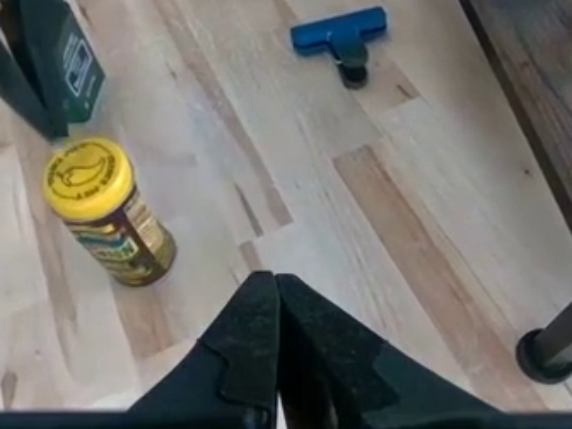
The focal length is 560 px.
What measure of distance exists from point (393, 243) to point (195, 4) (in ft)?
0.971

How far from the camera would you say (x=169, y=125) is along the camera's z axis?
1.428ft

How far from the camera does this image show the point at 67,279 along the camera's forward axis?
14.78 inches

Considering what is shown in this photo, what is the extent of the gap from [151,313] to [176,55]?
0.234 m

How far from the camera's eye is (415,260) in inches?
14.29

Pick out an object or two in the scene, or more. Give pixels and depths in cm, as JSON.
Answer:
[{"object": "yellow-lidded jar", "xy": [108, 211], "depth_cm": 28.3}, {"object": "bench", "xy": [231, 147], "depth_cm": 41.9}]

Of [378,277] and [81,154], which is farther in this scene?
[378,277]

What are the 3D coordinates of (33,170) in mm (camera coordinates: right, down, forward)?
(-204, -36, 425)

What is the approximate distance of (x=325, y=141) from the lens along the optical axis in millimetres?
415

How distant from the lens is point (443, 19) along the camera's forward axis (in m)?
0.465

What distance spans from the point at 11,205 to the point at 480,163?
13.71 inches

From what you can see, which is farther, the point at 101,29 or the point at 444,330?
the point at 101,29

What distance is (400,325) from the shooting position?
0.343 m

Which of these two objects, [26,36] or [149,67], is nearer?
[26,36]

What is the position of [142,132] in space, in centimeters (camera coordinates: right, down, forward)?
(-11.6, -6.6, 43.4)

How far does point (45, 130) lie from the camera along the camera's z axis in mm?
248

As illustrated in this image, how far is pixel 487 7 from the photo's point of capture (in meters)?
0.313

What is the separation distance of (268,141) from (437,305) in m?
0.168
